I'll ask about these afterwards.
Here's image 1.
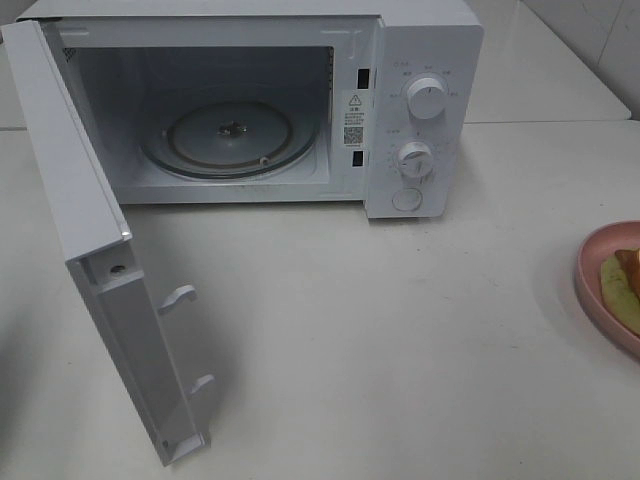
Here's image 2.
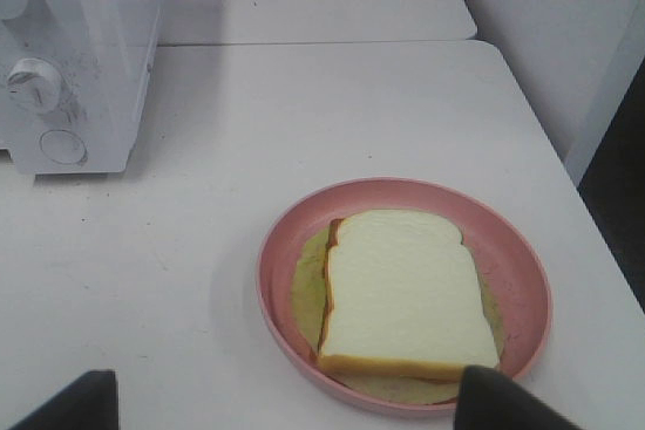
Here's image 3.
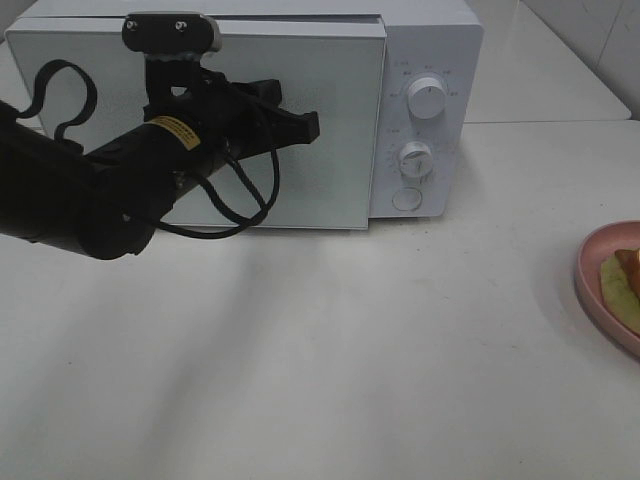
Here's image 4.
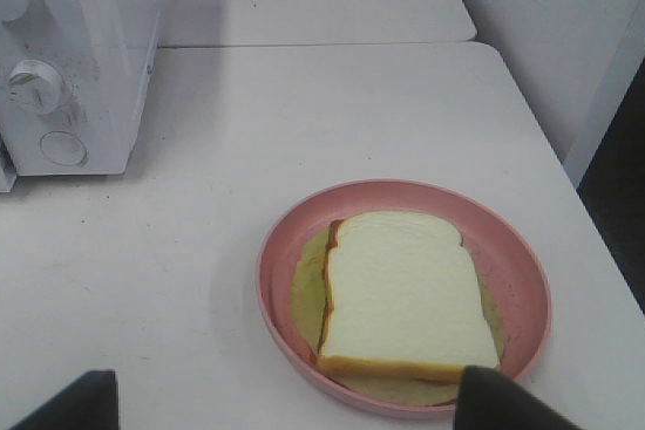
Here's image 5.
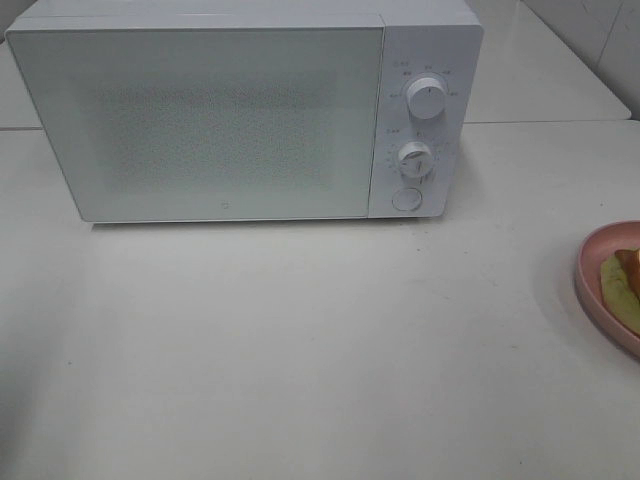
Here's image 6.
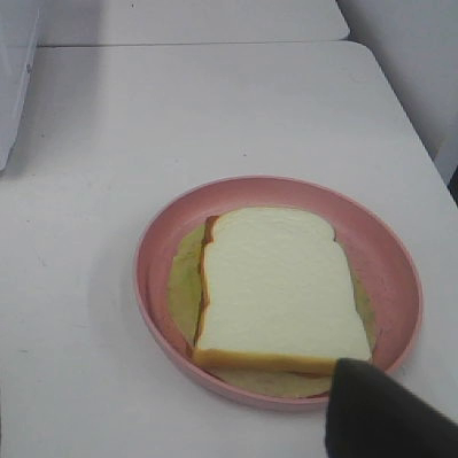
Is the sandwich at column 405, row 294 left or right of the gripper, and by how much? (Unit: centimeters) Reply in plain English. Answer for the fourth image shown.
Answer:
Probably 8.3 cm right.
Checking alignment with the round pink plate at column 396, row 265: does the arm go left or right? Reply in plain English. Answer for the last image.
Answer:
Going by the photo, right.
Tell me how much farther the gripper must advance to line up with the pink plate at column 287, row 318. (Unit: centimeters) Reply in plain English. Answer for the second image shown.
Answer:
27.3 cm from the fingertips.
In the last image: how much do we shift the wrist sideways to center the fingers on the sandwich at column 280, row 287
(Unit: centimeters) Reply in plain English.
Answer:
It comes to 8.4 cm right.
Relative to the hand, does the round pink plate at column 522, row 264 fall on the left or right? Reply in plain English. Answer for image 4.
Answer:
From what I can see, right.
